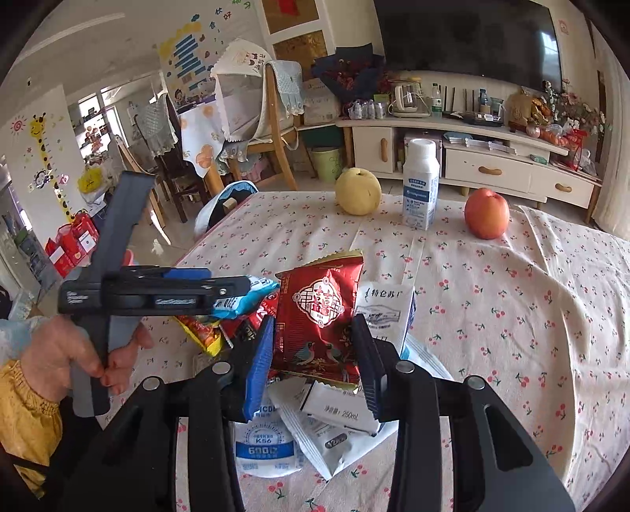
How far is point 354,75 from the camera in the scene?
3.571 ft

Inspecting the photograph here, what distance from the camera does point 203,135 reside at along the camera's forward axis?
1.18 meters

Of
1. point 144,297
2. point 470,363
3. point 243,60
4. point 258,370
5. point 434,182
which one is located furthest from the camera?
point 243,60

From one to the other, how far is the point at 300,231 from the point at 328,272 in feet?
0.95

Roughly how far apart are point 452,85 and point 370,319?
1.63 meters

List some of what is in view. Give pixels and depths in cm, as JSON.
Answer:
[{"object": "red foil packet", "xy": [319, 315], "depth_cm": 11.5}, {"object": "flattened white carton", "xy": [386, 315], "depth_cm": 18.5}]

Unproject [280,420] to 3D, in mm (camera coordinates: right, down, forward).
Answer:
(-29, 132, 167)

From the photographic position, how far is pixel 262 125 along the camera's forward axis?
1.25 meters

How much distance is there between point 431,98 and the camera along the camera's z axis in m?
1.11

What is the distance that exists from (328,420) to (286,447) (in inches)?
2.11

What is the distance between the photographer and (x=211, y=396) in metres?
0.06

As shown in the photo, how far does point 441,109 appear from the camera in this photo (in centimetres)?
112.7

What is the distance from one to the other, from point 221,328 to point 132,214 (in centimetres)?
14.3

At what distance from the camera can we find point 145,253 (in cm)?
152.1

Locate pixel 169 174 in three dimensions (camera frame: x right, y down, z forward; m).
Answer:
(-1.061, -0.619, 1.434)

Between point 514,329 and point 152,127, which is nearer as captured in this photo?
point 514,329

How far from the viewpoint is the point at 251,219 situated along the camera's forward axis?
475 mm

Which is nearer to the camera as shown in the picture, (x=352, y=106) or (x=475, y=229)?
(x=475, y=229)
